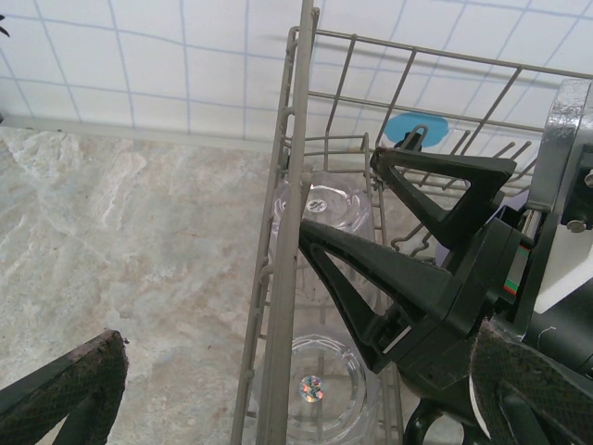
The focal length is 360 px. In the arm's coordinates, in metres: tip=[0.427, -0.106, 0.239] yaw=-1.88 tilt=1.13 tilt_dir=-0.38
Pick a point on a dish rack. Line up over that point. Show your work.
Dish rack: at (357, 148)
Where the gripper would land: below the image
Error right in the image ≈ 0.112 m
Error up in the image ≈ 0.342 m
Image right, in the arm's axes = (cos(yaw), sin(yaw)) = (cos(-1.88), sin(-1.88)) = (-0.304, -0.953)
Image up, in the arm's axes = (-sin(yaw), cos(yaw)) = (0.953, -0.304)
Move = error right × image right + error up × image up = 0.112 × (-0.304, -0.953) + 0.342 × (0.953, -0.304) = (0.292, -0.211) m
New position = tip + move = (0.427, -0.106) + (0.292, -0.211) = (0.719, -0.317) m
Distance to move = √(0.292² + (-0.211)²) = 0.360 m
Lined up before the move (within 0.02 m)? 0.360 ≥ 0.02, so no
